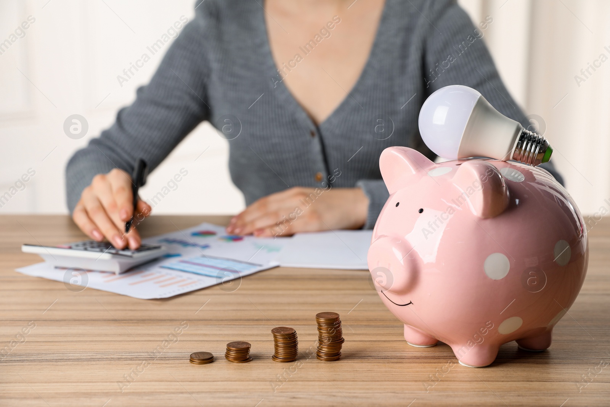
1. is the camera less than 40 cm away from the calculator
A: No
B: Yes
A
2. which is deeper the spot at column 198, row 61 or the pink piggy bank
A: the spot at column 198, row 61
B: the pink piggy bank
A
3. How far is the bulb's frosted dome at column 447, row 118 away from the calculator at column 96, row 255?
A: 42.8 cm
B: 80.6 cm
C: 152.0 cm
D: 22.7 cm
A
4. Not the pixel distance, the real one: how far is the pen at column 136, row 186 from the pink piggy bank at column 475, row 253?
A: 53.5 cm
B: 84.6 cm
A
5. I'd like the distance from the camera to the pen.
A: 50.8 cm
B: 26.7 cm
C: 96.9 cm
C
6. Range to the bulb's frosted dome?
A: 573.2 cm
B: 126.7 cm
C: 269.5 cm
D: 59.6 cm
D
